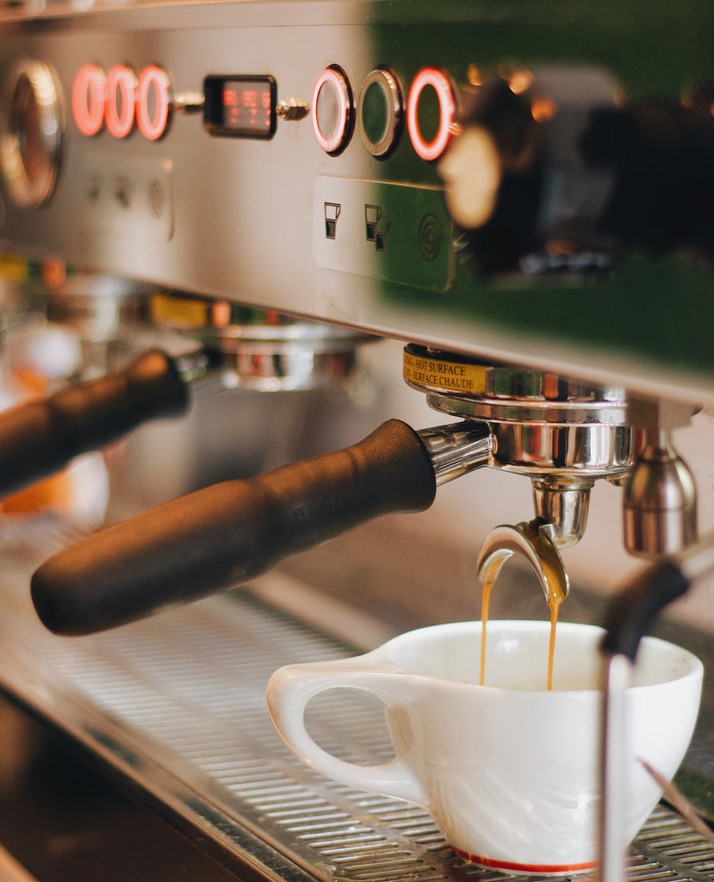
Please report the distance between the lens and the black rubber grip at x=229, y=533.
20.1 inches
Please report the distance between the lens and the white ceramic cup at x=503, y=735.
20.4 inches
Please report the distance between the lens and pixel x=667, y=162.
15.3 inches
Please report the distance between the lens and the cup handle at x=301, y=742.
21.3 inches
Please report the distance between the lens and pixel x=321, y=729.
26.8 inches
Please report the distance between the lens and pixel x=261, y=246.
22.0 inches
